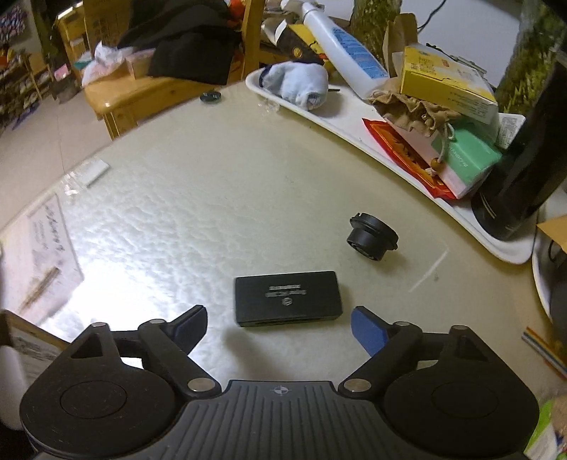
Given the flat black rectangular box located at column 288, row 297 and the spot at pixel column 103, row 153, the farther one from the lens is the spot at pixel column 103, row 153.
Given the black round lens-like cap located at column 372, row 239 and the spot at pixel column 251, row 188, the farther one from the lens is the spot at pixel column 251, row 188.
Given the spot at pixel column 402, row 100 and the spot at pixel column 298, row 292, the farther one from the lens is the spot at pixel column 402, row 100.
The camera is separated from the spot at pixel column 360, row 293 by 7 inches.
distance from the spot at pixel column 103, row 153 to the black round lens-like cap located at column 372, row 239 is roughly 13 inches
